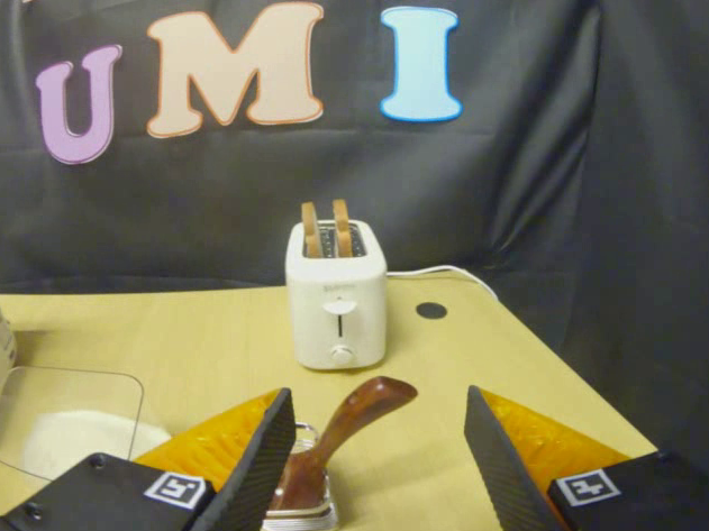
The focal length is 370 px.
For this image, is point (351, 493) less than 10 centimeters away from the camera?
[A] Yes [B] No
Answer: B
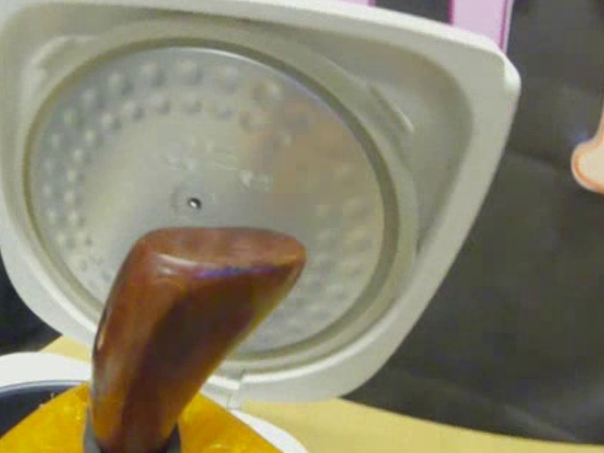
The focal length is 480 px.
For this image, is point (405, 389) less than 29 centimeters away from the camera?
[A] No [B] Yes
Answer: A
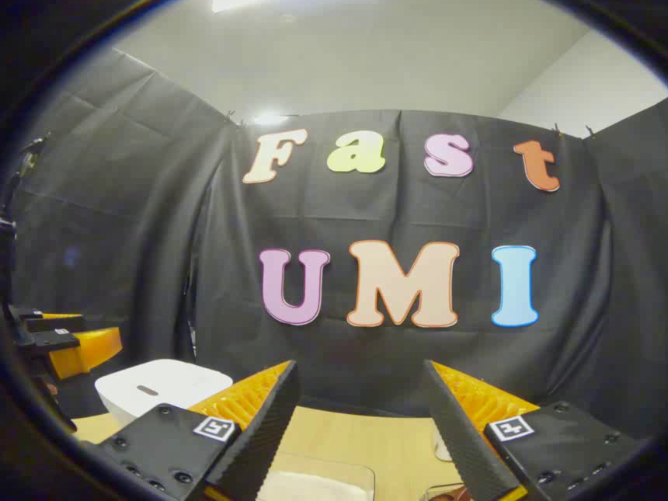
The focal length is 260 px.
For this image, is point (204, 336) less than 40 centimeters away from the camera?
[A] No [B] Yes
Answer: A
